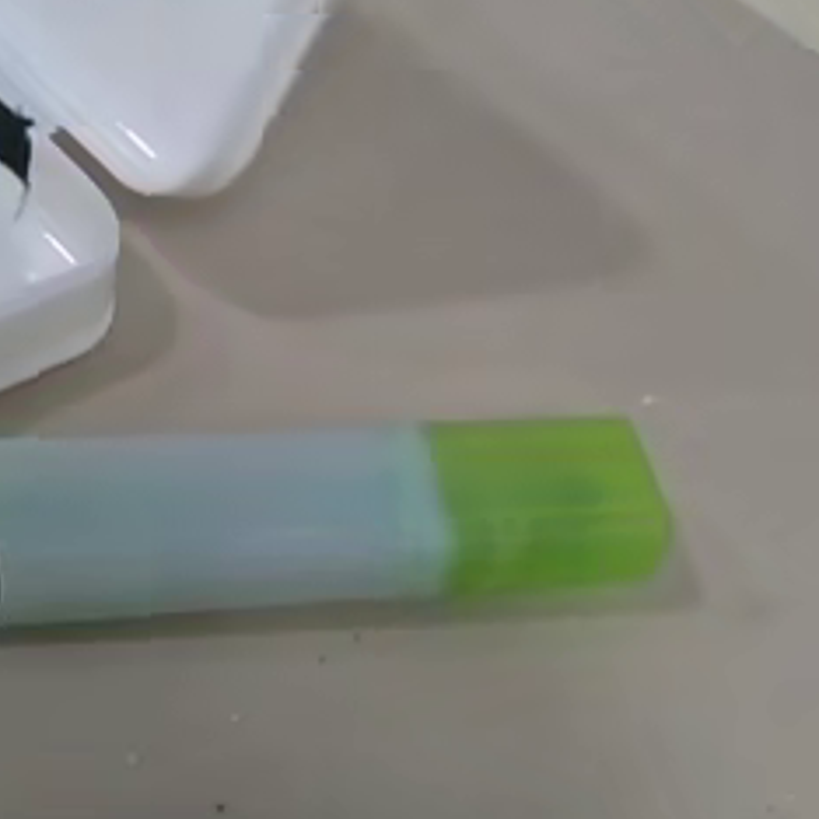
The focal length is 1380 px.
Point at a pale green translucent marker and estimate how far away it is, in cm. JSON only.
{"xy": [113, 530], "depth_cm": 17.7}
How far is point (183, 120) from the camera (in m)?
0.212
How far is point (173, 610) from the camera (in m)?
0.182
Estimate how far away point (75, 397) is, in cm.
21.0
